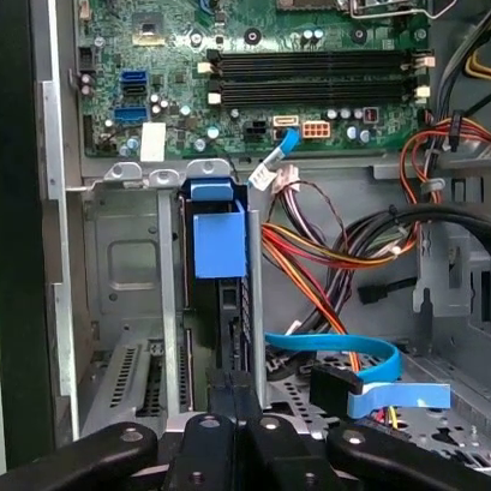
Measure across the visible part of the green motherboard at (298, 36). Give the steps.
Real span: about 24.3 cm
Opposite edges: (79, 36), (426, 36)
Span in pixels = 426 - 79 = 347 px
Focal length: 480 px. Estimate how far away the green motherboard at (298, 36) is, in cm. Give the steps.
Distance = focal length * real span / span in pixels = 480 * 24.3 / 347 = 33.6 cm
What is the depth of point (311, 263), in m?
0.323
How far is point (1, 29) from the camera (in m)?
0.172
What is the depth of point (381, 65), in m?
0.329
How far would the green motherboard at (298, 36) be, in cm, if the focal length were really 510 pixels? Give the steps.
Distance = focal length * real span / span in pixels = 510 * 24.3 / 347 = 35.7 cm
